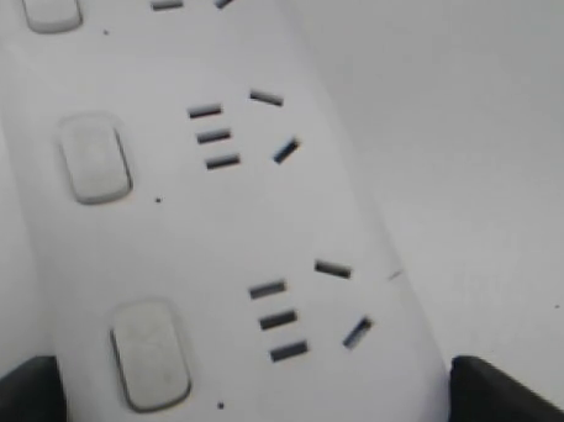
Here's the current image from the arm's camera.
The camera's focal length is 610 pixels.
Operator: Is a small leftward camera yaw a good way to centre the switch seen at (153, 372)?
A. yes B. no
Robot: A.
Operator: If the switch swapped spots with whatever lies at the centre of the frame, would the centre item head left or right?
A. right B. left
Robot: B.
